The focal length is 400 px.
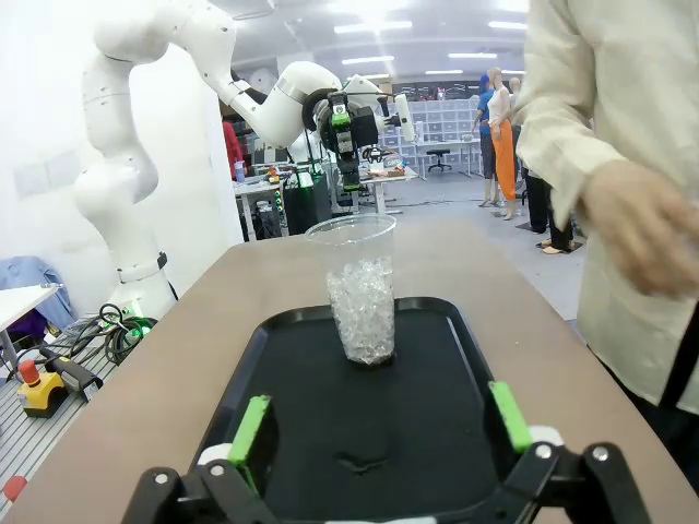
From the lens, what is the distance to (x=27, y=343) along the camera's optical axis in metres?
1.849

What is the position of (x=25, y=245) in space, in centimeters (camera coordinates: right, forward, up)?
(-198.4, 192.8, 18.4)

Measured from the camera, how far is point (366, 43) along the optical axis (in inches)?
190.63

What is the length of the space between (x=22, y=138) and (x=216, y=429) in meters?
2.383

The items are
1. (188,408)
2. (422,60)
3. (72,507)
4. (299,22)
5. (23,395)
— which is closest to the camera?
(72,507)

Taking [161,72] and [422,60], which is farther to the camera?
[422,60]

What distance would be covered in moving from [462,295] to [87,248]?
7.061 feet

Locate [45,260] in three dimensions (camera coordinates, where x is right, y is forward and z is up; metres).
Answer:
(-1.827, 1.969, 0.087)

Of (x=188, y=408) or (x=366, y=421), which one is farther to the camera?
(x=188, y=408)

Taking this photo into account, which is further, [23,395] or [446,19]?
[446,19]

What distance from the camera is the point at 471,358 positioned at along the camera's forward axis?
37.8 centimetres

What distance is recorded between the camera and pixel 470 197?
4823mm

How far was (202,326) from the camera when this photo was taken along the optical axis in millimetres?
555

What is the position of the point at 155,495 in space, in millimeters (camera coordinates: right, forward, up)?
(-45, 79, -54)

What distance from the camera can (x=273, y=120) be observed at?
2.244 ft

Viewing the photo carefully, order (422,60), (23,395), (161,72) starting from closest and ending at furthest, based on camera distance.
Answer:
(23,395)
(161,72)
(422,60)

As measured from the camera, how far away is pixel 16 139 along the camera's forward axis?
65.52 inches

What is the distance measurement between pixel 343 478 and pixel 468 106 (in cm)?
579.5

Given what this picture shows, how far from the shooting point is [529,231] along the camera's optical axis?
346.1cm

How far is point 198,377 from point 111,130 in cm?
56.4

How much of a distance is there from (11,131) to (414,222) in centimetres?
235.3

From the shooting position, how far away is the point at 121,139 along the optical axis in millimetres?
703

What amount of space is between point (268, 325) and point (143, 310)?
1.436 ft
